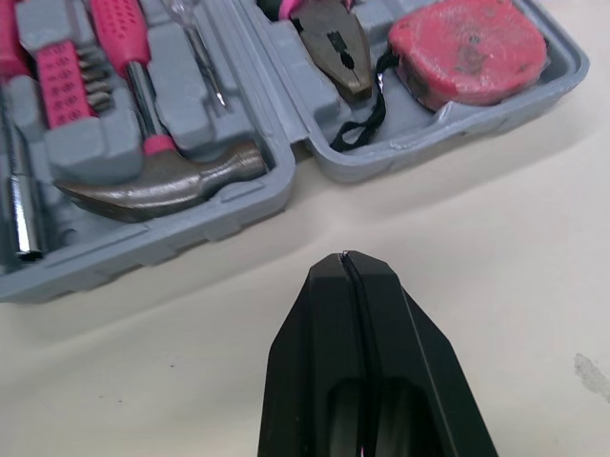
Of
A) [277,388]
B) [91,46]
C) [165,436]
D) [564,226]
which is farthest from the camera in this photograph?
[91,46]

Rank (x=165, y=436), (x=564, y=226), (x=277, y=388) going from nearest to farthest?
(x=277, y=388) → (x=165, y=436) → (x=564, y=226)

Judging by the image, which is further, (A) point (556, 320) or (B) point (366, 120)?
(B) point (366, 120)

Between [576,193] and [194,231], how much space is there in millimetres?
147

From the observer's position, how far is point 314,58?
164 mm

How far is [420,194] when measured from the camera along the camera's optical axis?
0.149 metres

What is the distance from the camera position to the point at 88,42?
16.9 centimetres

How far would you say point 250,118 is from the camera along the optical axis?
151 millimetres

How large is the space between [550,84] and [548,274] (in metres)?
0.076

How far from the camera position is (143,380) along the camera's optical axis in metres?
0.125

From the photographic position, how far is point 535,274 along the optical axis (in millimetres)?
135

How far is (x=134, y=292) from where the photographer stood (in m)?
0.137

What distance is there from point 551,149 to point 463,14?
69 mm

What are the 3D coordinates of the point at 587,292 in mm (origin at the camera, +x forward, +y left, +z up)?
(132, -99, -22)

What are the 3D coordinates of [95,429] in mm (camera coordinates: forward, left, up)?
(119, 68, -64)

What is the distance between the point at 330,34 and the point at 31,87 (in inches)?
5.10

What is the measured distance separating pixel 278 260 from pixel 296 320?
2.69 inches

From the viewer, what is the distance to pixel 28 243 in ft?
0.429

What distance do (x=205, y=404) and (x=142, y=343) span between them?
3.1 cm

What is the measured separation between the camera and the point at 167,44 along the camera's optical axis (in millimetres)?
165

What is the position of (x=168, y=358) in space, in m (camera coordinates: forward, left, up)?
(0.127, 0.048, -0.044)

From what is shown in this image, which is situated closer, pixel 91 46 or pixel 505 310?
pixel 505 310

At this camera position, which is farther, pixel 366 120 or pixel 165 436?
pixel 366 120
